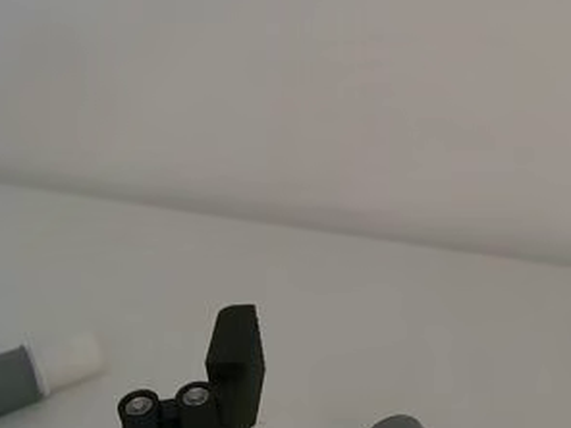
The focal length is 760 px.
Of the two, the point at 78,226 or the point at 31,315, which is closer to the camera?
the point at 31,315

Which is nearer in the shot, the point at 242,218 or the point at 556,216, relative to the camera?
the point at 556,216

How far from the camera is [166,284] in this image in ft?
1.292

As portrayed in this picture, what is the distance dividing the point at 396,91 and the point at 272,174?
0.306 feet

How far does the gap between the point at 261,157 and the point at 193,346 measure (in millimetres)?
131

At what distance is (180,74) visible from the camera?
0.433m

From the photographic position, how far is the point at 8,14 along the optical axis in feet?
1.492

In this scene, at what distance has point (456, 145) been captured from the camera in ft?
1.271

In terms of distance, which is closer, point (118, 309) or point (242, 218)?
point (118, 309)

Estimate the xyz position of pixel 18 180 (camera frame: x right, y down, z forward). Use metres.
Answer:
(-0.169, -0.021, 0.515)

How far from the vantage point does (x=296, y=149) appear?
42.8 cm

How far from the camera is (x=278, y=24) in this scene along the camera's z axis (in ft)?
1.292

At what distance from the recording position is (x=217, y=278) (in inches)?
15.57

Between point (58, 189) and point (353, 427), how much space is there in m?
0.276

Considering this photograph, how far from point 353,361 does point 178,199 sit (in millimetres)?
187

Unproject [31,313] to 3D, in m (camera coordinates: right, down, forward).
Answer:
(-0.120, 0.048, 0.381)

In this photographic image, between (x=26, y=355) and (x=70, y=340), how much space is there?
20 millimetres

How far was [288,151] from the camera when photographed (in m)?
0.431

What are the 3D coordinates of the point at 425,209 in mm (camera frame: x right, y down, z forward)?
(77, -3, 412)

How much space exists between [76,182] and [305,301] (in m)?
0.200

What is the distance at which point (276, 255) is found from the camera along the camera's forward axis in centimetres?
40.9
